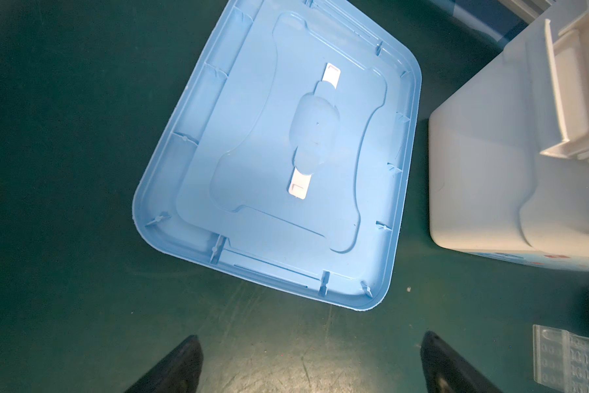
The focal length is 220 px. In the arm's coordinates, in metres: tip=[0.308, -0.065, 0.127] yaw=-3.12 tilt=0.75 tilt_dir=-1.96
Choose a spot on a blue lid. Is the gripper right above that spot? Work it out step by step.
Blue lid: at (271, 191)
Where the gripper would land: (262, 302)
Offset right in the image ≈ 0.004 m
Offset up in the image ≈ 0.095 m
Image right, in the arm's axes = (cos(yaw), sin(yaw)) = (cos(-3.12), sin(-3.12)) = (-1.000, -0.022)
Image up, in the arm's axes = (-sin(yaw), cos(yaw)) = (0.022, -1.000)
Move = offset right × image right + offset up × image up = 0.004 × (-1.000, -0.022) + 0.095 × (0.022, -1.000) = (-0.002, -0.095) m
New position = tip + move = (0.308, -0.065) + (-0.002, -0.095) = (0.306, -0.160) m
Length of the move = √((-0.002)² + (-0.095)²) = 0.095 m
Lined up (within 0.02 m)? 0.095 ≥ 0.02, so no
